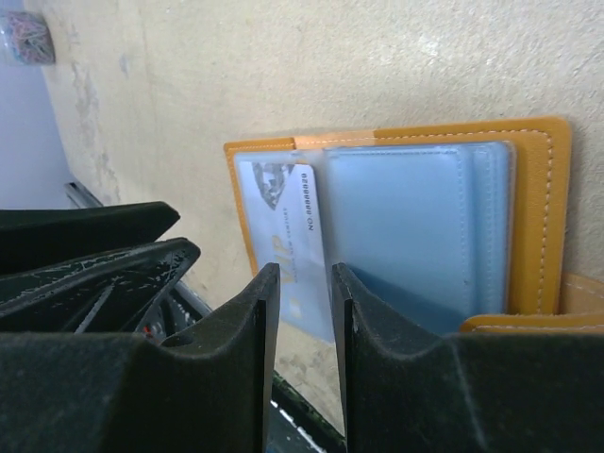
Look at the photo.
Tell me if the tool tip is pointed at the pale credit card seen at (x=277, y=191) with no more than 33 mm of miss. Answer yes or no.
Yes

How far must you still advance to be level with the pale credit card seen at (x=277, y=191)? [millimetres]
38 mm.

